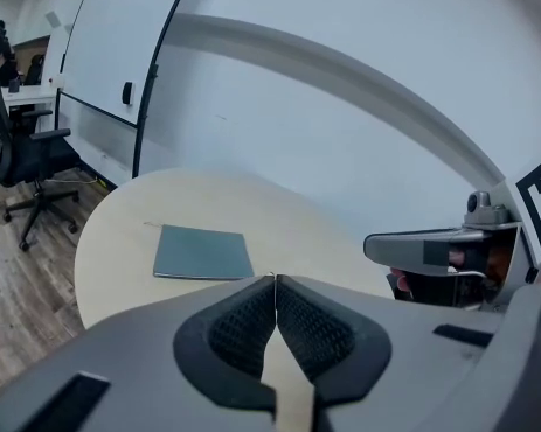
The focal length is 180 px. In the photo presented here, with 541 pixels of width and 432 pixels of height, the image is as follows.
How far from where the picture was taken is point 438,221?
91.8 centimetres

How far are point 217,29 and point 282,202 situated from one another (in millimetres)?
1094

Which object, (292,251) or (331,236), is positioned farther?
(331,236)

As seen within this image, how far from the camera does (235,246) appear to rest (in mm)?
487

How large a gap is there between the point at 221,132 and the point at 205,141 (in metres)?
0.130

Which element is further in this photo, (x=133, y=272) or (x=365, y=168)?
(x=365, y=168)

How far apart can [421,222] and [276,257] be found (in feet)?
3.453

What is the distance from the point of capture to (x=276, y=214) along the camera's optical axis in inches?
28.83

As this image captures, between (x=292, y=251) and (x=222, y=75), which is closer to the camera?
(x=292, y=251)

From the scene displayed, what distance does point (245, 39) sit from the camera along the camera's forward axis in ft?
2.264

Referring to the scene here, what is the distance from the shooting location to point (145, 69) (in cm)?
57.6

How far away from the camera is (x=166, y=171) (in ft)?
2.225

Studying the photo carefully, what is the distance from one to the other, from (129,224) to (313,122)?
914mm

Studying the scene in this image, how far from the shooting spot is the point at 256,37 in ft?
2.229

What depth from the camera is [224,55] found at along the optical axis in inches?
29.57

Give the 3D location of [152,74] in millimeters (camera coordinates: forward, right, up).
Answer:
(593, -579, 657)

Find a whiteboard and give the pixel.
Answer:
(124,56)

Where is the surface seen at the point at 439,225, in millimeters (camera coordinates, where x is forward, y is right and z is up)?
(927, 1142, -107)
